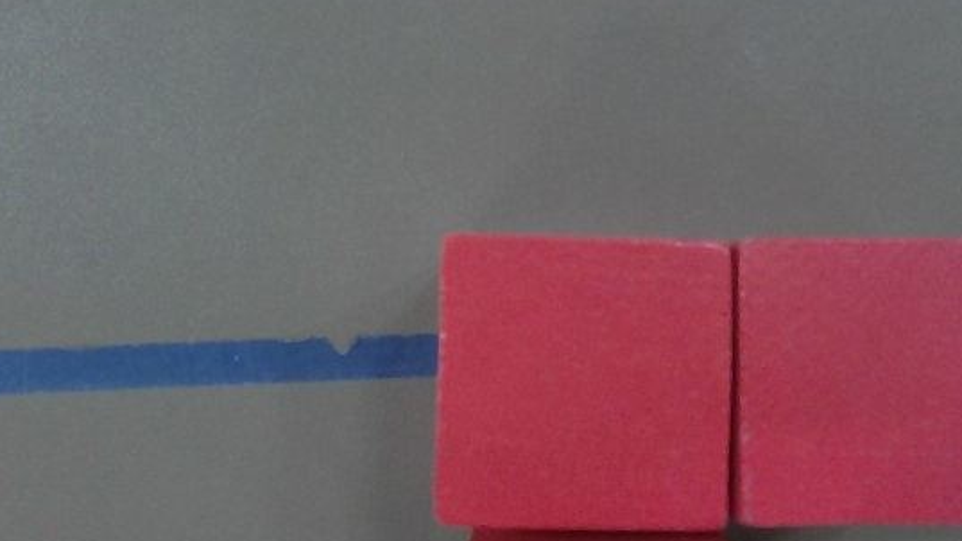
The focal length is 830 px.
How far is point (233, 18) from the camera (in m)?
0.191
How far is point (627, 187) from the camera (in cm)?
19.5
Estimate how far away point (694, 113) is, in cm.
19.6
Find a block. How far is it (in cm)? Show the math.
Location: (880, 371)
Edge pixels: (878, 239), (878, 523)
Size in the image = 523 - 239 = 284 px
Actual size ~ 4.9 cm
Distance from the camera = focal length * actual size / size in the image = 830 * 4.9 / 284 = 14.3 cm
